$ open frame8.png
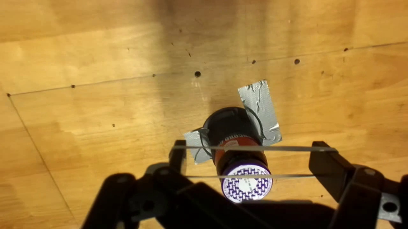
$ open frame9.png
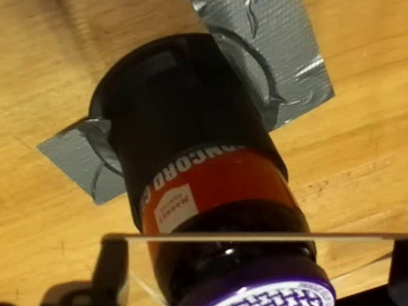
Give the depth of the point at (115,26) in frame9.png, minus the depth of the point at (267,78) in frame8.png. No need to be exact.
-14 centimetres.
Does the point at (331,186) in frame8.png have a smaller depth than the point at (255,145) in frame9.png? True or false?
True.
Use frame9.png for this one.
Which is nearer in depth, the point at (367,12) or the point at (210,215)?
The point at (210,215).
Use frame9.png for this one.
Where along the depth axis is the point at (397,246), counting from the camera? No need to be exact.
Approx. 16 centimetres.
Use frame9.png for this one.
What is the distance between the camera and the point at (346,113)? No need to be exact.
Approx. 33 centimetres.
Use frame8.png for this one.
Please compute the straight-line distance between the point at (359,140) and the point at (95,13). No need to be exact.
Approx. 50 centimetres.
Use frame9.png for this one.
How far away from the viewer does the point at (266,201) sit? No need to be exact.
Approx. 21 centimetres.
